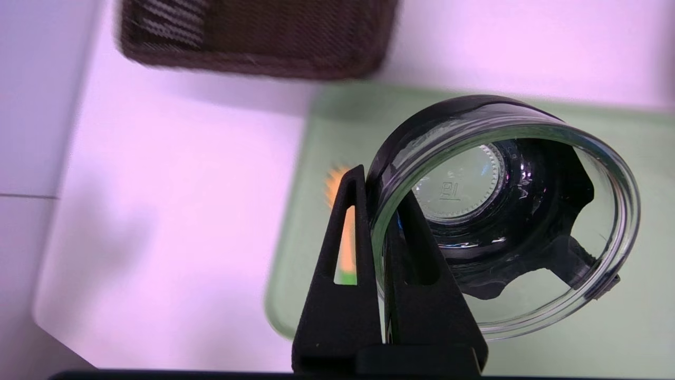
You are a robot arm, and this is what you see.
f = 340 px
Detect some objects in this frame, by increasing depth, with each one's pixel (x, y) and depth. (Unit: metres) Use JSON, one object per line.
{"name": "green cutting board", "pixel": [629, 332], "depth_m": 0.248}
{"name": "brown woven basket", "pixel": [324, 39], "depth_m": 0.361}

